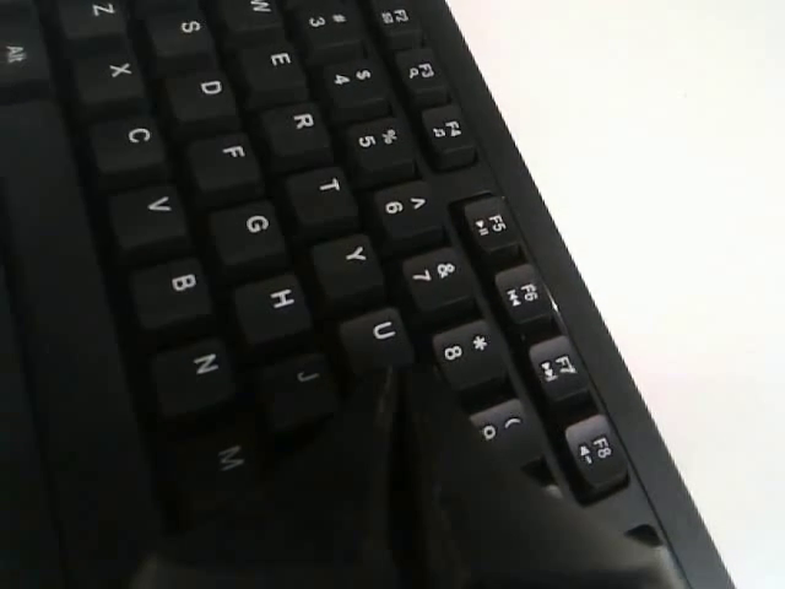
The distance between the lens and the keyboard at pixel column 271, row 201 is 14.4 cm.
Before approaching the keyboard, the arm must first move 3.0 cm left and 3.8 cm up.
